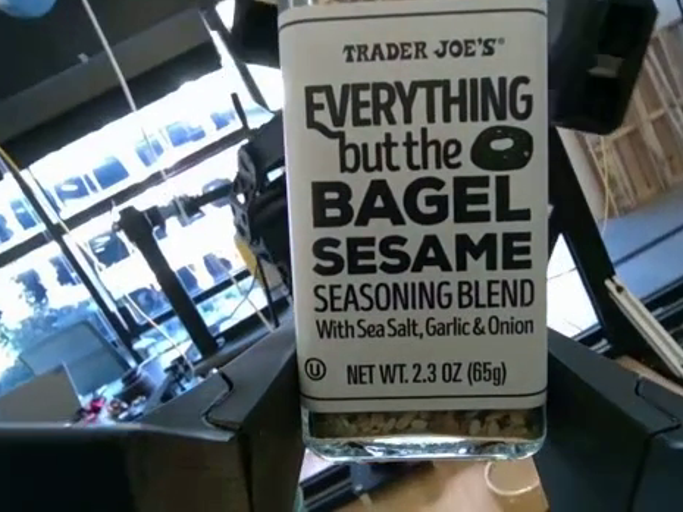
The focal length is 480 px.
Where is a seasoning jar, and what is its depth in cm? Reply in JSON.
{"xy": [416, 91], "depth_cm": 7.5}
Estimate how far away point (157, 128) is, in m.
3.03
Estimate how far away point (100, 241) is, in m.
3.14
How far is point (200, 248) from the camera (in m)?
3.18
